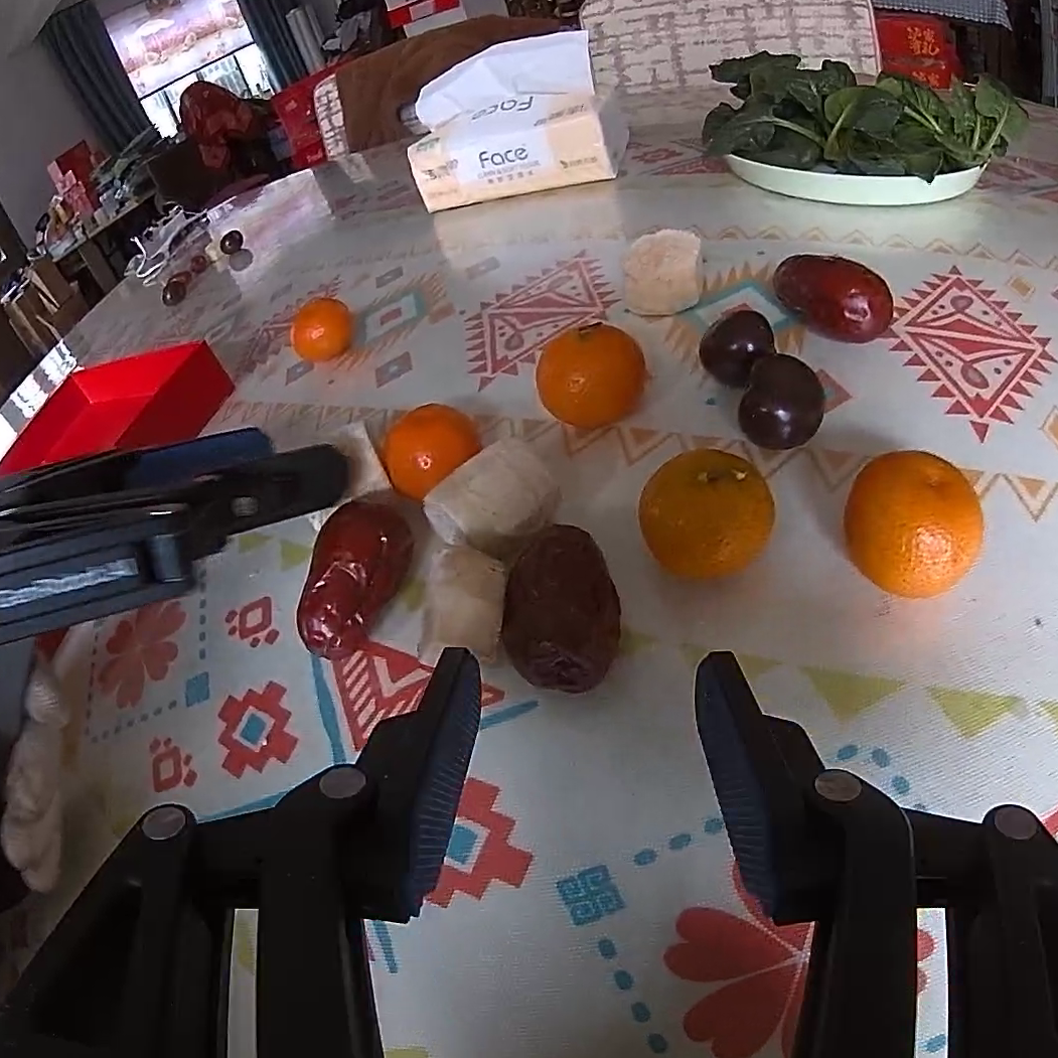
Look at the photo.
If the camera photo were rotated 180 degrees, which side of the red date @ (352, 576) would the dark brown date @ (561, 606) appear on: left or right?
left

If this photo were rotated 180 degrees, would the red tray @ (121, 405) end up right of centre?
yes

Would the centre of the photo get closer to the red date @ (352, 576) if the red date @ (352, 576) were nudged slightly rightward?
yes

